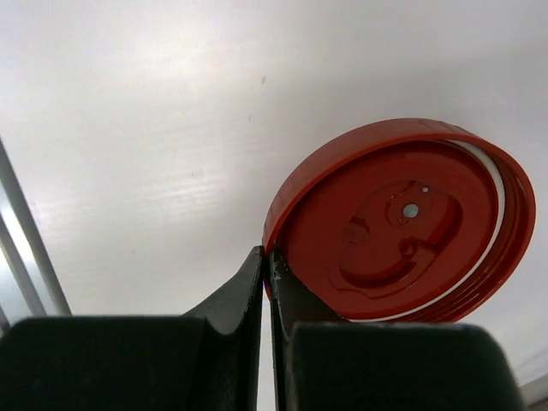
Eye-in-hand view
extra depth of the spot at pixel <111, 312> over the spot at pixel <363, 117> (mm)	50
the spot at pixel <271, 64> z distance from camera (mm)	170
the spot at pixel <222, 19> camera distance (mm)	164
the spot at pixel <271, 64>–the spot at pixel <111, 312> distance (mm)	191
the spot at pixel <222, 19>–the spot at pixel <107, 20> distance (mm)	57
distance camera to the spot at pixel <107, 20> (mm)	165
the spot at pixel <460, 181> to the spot at pixel <363, 117> dist (mm)	60
